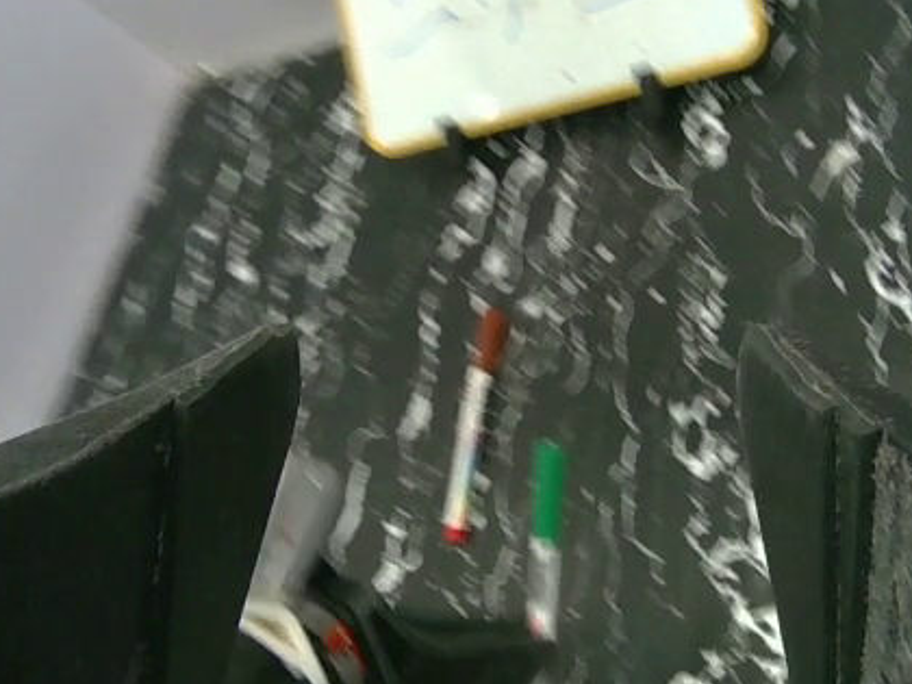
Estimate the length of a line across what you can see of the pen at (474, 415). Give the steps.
True size: about 14.1 cm
Endpoints: (451, 541), (495, 308)
Size in pixels = sqrt((495 - 451)^2 + (541 - 308)^2) = 237 px
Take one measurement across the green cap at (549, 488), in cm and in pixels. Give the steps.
True size: about 5.4 cm
Endpoints: (549, 441), (549, 541)
Size in pixels = 541 - 441 = 100 px
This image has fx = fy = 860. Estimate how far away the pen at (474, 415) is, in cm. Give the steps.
Distance from the camera = focal length * true size / size in pixels = 860 * 14.1 / 237 = 51.2 cm
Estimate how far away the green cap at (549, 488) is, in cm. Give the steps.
Distance from the camera = focal length * true size / size in pixels = 860 * 5.4 / 100 = 46.4 cm
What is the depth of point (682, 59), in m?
0.534
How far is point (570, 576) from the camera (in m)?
0.442
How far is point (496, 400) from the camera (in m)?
0.517
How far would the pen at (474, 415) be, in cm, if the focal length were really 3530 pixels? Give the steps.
Distance from the camera = focal length * true size / size in pixels = 3530 * 14.1 / 237 = 210.0 cm
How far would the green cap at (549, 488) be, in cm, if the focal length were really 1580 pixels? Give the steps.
Distance from the camera = focal length * true size / size in pixels = 1580 * 5.4 / 100 = 85.3 cm
